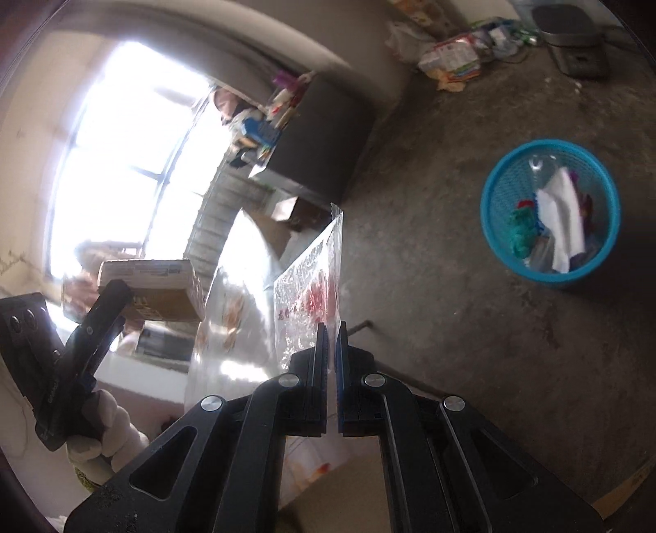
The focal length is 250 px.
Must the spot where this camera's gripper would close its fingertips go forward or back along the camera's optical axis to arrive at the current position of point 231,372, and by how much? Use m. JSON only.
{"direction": "forward", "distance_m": 0.179}

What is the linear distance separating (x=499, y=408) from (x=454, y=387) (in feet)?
0.43

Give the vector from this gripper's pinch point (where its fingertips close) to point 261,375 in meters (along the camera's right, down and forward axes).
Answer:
(-0.074, 0.067, 0.097)

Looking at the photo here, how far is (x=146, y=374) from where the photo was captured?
1206 mm

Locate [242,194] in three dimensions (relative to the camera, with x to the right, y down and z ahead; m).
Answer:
(-0.908, -0.744, 2.279)

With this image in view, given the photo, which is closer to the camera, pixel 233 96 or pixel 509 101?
pixel 509 101

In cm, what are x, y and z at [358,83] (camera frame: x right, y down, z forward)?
(11.3, -93.8, 101.2)

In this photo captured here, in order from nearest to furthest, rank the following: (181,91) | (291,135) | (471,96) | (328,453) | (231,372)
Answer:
(328,453) → (231,372) → (471,96) → (291,135) → (181,91)

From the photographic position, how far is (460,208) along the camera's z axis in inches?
25.32

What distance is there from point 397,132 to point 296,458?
1.17 m

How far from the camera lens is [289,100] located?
38.77 inches

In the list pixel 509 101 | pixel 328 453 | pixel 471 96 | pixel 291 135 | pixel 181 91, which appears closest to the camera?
pixel 328 453

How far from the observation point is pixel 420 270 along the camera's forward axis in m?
0.70

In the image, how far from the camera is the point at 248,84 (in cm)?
105.0

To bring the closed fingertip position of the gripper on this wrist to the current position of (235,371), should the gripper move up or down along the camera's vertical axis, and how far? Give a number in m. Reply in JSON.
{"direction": "down", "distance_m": 0.095}

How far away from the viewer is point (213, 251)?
235.2 centimetres

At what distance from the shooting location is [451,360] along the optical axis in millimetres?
541

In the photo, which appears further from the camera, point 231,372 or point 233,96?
point 233,96

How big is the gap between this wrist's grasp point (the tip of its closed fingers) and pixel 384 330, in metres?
0.65

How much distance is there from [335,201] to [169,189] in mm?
1777

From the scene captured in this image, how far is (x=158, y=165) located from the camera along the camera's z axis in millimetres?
1840

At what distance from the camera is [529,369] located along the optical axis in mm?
380

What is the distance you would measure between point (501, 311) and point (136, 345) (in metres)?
2.27

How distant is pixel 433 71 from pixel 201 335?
1.34 m

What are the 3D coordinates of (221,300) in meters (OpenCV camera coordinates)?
(-0.224, 0.059, 0.458)

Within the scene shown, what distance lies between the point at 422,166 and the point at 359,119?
546 millimetres

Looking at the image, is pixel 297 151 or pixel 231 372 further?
pixel 297 151
